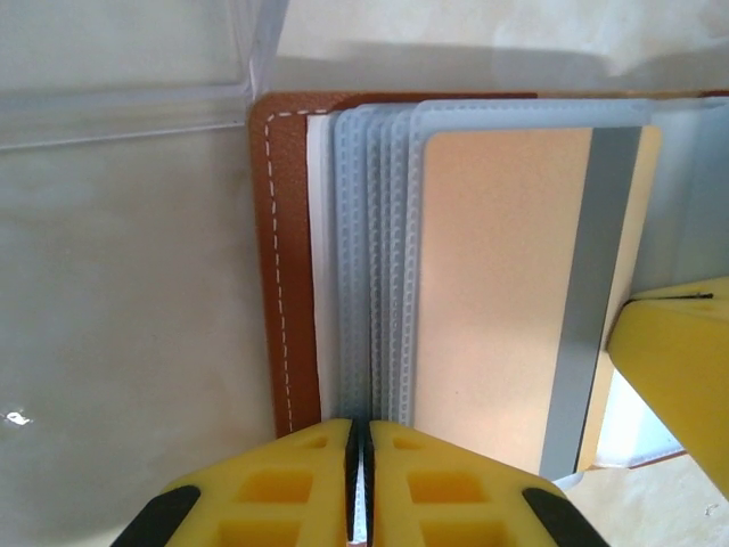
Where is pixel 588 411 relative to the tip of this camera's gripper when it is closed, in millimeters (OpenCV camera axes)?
(55, -2, 13)

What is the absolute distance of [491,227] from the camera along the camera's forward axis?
81 mm

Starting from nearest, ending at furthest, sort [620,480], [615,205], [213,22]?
[213,22], [615,205], [620,480]

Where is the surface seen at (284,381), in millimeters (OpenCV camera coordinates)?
(-14, 19, 84)

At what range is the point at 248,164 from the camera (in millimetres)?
77

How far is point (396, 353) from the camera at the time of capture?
0.084 metres

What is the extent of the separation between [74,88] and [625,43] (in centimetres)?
11.1

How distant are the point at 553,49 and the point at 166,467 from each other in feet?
0.380

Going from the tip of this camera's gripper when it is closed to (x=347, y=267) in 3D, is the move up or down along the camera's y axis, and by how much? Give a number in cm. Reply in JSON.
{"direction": "up", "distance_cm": 3.6}

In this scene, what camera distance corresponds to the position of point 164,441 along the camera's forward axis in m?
0.084

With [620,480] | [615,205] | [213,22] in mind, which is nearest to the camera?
[213,22]

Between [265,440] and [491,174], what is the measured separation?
6.8 cm

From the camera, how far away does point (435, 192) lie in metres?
0.075

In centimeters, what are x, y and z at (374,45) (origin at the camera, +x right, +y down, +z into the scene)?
(0.3, -4.1, 8.0)

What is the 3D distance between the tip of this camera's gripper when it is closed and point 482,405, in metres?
0.027

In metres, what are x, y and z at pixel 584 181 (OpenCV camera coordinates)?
(0.044, -0.018, 0.086)

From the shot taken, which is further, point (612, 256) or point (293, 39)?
point (612, 256)

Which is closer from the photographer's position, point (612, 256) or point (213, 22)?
point (213, 22)

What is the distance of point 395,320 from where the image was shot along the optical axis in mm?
82

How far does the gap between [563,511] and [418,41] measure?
8.0cm

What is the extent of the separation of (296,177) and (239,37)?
0.024m

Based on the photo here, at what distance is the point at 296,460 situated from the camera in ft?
0.235

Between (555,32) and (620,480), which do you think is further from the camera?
(620,480)

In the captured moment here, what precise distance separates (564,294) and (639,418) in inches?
1.99

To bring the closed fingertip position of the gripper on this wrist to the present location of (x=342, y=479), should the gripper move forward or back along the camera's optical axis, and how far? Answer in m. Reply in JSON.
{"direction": "back", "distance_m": 0.026}

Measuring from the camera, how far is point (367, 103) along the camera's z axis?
0.076 metres

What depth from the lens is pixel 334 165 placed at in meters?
0.074
